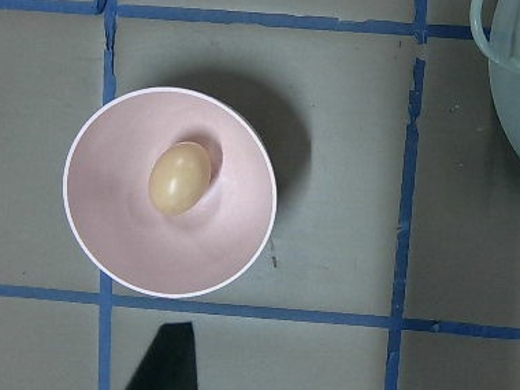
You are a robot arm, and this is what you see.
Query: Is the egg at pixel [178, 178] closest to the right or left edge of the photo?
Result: Left
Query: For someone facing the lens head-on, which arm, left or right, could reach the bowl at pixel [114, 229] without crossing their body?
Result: Right
